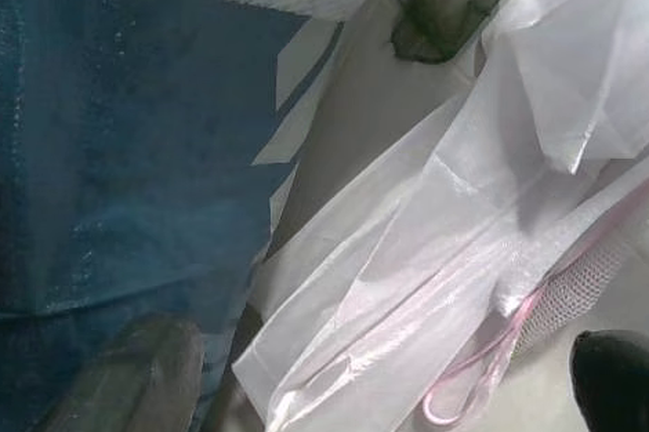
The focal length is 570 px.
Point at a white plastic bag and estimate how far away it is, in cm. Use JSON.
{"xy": [384, 307], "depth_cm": 50.6}
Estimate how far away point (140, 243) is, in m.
0.397
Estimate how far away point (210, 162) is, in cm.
40.9
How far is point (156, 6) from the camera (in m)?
0.291
